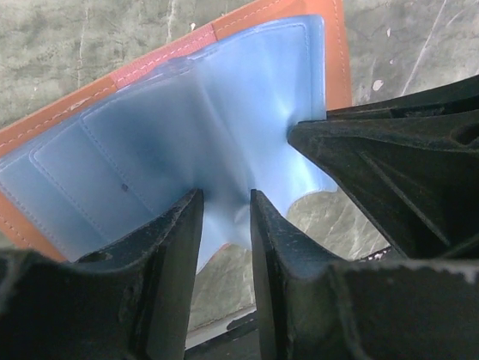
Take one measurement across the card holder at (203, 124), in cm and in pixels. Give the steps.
Actual span: about 13.1 cm
Edge pixels: (52, 243), (324, 88)
Span in the image = sqrt((324 - 52)^2 + (243 - 88)^2) = 313 px
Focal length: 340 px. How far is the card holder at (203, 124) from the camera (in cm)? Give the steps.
Distance from the camera = focal length * actual span / span in the image = 340 * 13.1 / 313 = 14.2 cm
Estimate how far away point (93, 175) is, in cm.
12.6
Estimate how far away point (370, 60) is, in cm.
18.3
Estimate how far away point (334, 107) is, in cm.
17.0
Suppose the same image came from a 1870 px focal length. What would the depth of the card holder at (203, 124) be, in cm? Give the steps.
Distance from the camera = focal length * actual span / span in the image = 1870 * 13.1 / 313 = 78.3 cm
